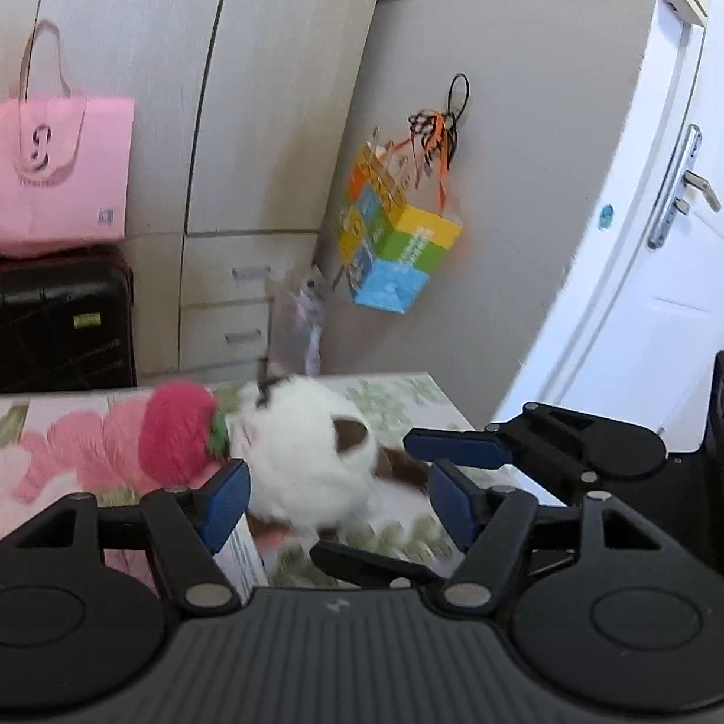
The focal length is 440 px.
Could you check which is nearer to the camera, the round white plush at (301,484) or the black suitcase at (49,324)? The round white plush is in front.
Could you check which is nearer to the camera, the colourful bag at (393,238) or the red plush at (180,409)? The red plush is in front.
How wide does the hand have to open to take the round white plush at (301,484)? I'd say 0.071 m.
Roughly how far is the round white plush at (301,484) from the red plush at (180,409) in the actual scene? Approximately 0.071 m.
